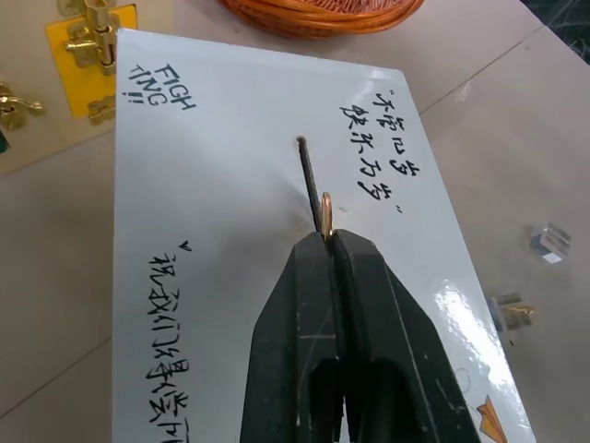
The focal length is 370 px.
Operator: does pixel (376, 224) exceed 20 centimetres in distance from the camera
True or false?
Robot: False.
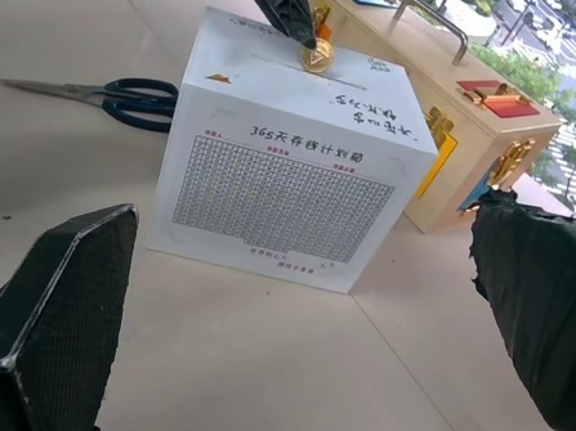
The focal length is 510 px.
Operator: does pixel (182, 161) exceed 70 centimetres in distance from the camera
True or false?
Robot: False.
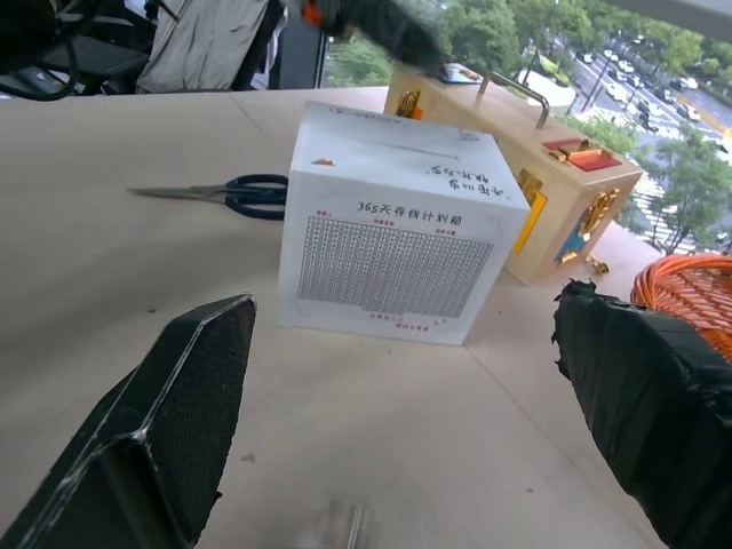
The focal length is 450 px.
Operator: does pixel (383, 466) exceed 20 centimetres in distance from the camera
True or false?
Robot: True.
